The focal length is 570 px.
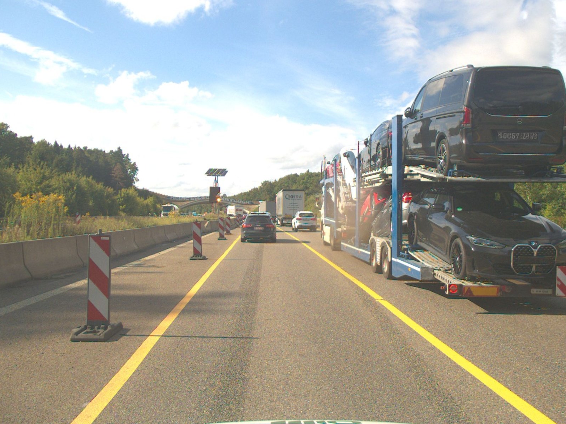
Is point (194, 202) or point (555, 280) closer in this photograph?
point (555, 280)

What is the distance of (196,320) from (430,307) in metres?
3.77

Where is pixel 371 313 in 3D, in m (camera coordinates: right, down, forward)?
(1.35, 1.48, 8.70)

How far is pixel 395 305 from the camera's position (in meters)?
9.49

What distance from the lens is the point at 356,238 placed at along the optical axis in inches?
734

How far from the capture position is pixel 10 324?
7734mm

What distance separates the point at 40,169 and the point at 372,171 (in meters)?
64.7

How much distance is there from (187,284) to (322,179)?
16.2 m

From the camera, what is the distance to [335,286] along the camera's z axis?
11.9 metres

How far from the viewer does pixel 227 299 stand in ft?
33.4

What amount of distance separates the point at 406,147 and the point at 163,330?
657 cm

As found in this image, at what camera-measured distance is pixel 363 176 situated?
16955mm

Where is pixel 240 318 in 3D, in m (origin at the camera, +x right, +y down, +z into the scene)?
(-0.62, 1.46, 8.28)

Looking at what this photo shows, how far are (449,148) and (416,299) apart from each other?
2.60m

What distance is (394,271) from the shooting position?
12693 mm

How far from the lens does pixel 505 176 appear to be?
9187 mm

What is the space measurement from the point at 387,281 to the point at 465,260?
12.1 ft

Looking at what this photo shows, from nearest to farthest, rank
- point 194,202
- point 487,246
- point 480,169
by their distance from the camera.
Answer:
1. point 487,246
2. point 480,169
3. point 194,202

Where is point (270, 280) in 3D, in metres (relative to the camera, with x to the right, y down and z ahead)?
(-0.28, 1.48, 12.86)

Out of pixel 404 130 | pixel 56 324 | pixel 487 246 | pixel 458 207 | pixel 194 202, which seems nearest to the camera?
pixel 56 324

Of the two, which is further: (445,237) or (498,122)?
(445,237)

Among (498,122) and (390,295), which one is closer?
(498,122)

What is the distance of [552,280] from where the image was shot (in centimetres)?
885
